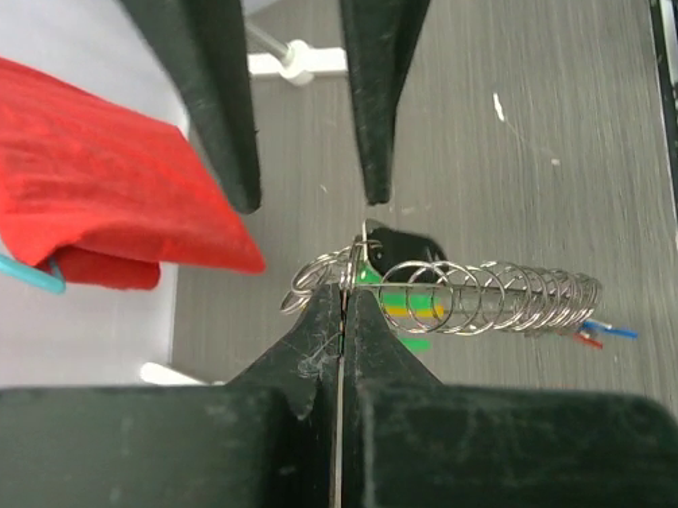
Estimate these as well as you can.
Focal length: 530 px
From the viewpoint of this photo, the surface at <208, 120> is 12.6 centimeters away.
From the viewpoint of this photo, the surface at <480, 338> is 53.4 centimeters away.
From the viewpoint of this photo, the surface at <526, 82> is 54.2 centimeters away.
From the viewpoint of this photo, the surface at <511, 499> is 3.1 centimeters away.
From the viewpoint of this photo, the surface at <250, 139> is 14.1 centimeters away.
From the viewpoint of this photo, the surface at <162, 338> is 85.6 centimeters away.
